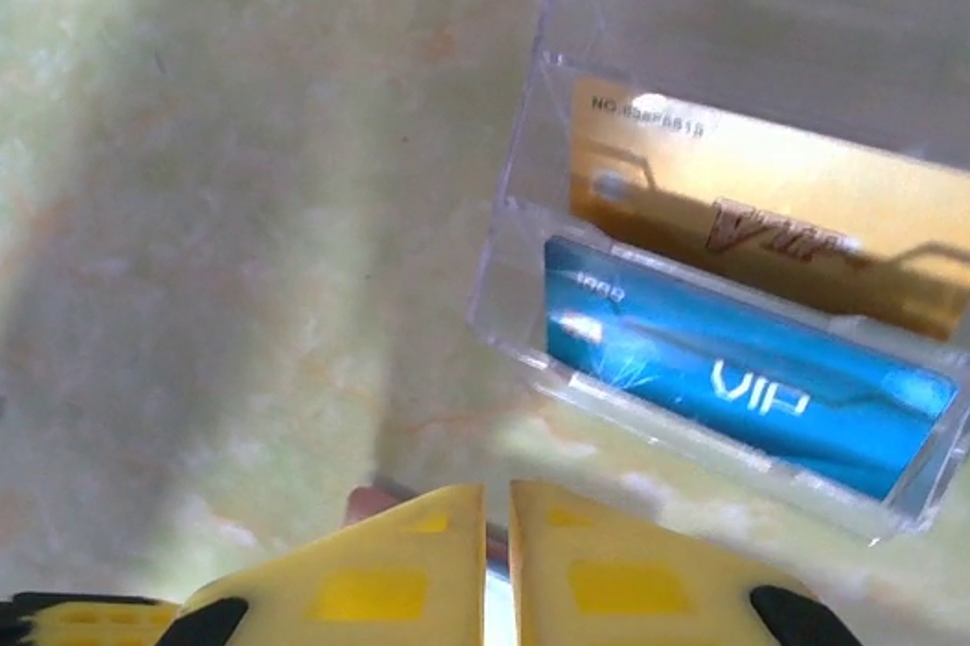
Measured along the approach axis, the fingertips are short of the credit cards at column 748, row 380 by 62 mm.
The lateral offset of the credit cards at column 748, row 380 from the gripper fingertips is 57 mm right.
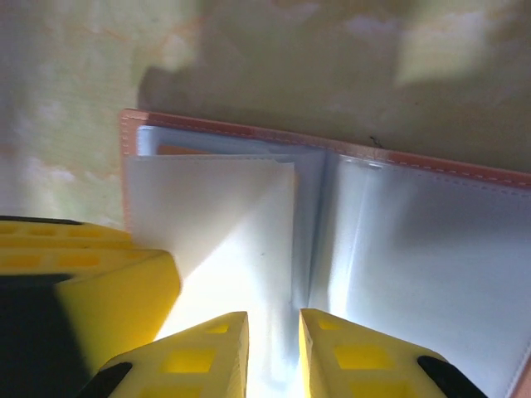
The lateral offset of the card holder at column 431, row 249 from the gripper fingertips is 42 mm right.
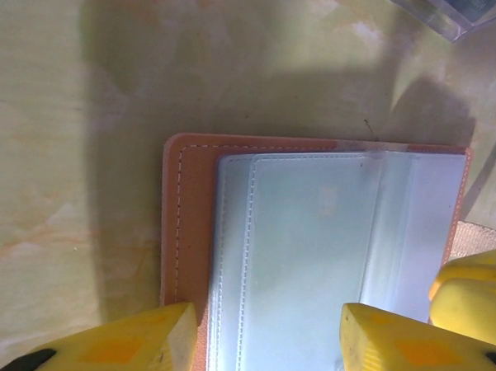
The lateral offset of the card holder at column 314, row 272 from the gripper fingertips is 15 mm right.
